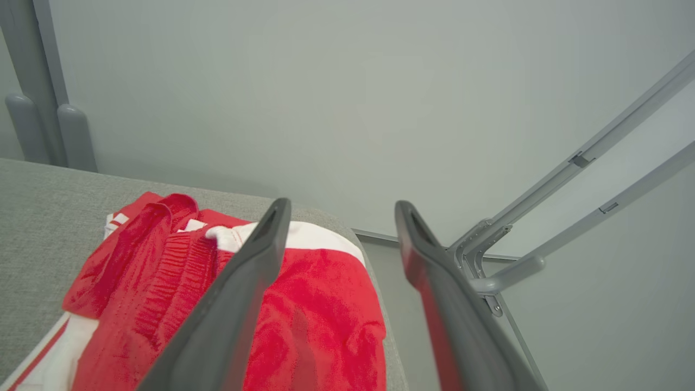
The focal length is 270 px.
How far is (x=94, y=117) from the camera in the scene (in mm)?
436

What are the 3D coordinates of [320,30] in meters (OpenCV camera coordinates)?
(-0.040, -0.249, 0.412)

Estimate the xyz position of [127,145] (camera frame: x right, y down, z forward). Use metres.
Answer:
(-0.406, -0.084, 0.485)

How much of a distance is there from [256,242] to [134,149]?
559 millimetres

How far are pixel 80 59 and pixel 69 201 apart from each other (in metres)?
0.307

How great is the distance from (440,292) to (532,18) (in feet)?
1.936

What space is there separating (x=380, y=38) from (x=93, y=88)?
46.5 centimetres

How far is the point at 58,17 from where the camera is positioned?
33.0 centimetres

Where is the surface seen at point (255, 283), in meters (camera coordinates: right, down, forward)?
(-0.025, 0.025, 0.073)

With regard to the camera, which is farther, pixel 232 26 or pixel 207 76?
pixel 207 76

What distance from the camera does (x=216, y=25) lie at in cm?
37.9

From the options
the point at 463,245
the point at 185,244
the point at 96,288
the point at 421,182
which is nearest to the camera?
the point at 96,288

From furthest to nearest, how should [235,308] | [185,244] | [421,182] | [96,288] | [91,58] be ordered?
1. [421,182]
2. [91,58]
3. [185,244]
4. [96,288]
5. [235,308]

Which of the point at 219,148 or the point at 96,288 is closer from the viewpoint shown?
the point at 96,288

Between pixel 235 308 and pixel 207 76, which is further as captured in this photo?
pixel 207 76

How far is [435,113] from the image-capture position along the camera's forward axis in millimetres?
568

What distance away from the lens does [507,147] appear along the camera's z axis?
2.241ft

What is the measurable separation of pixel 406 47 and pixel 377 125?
0.157 metres

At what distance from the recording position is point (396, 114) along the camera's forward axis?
1.810 ft

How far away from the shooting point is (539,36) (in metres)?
0.481

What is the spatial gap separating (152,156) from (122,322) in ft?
1.540

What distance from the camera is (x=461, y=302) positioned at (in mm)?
65

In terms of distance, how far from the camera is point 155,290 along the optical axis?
159mm
